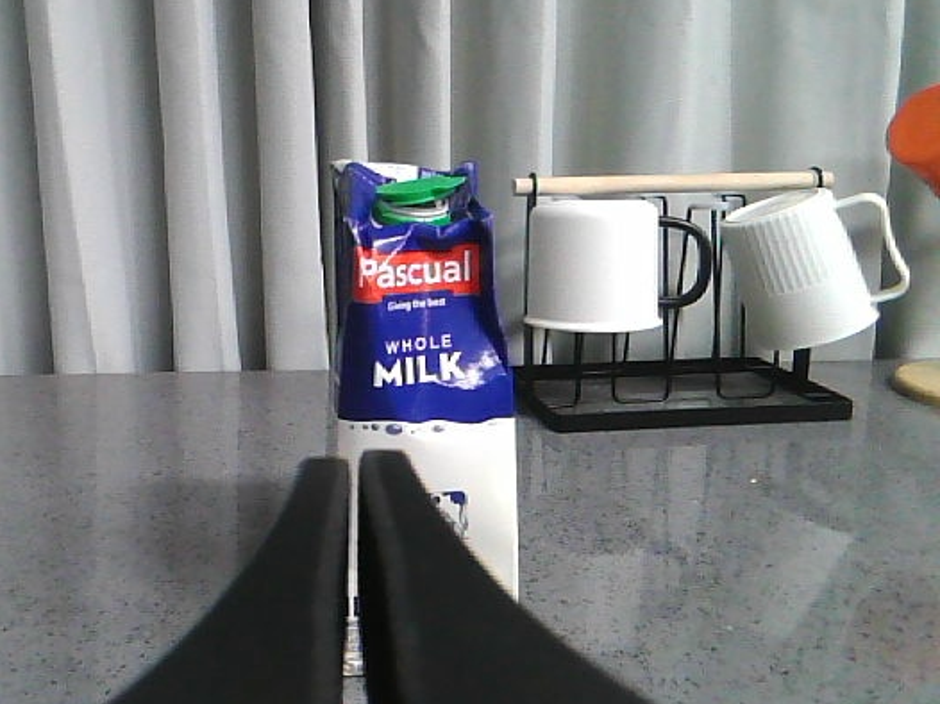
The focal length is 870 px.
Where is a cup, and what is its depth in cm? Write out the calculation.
Location: (806, 299)
Edges: (798, 191), (836, 338)
Size in pixels = sqrt((836 - 798)**2 + (338 - 191)**2) = 152 px
Actual size ~ 10.8 cm
Distance from the camera = focal length * actual size / size in pixels = 870 * 10.8 / 152 = 61.8 cm
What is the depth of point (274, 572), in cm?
8.5
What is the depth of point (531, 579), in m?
0.421
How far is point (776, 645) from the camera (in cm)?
36.7
